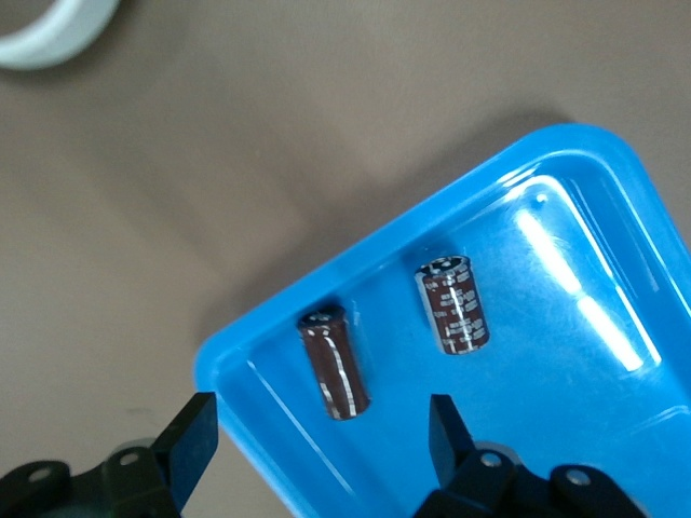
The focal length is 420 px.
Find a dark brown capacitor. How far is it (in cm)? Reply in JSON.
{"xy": [322, 329], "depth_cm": 23.0}
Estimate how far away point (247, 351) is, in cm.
25.4
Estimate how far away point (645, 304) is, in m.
0.220
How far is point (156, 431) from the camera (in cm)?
30.7
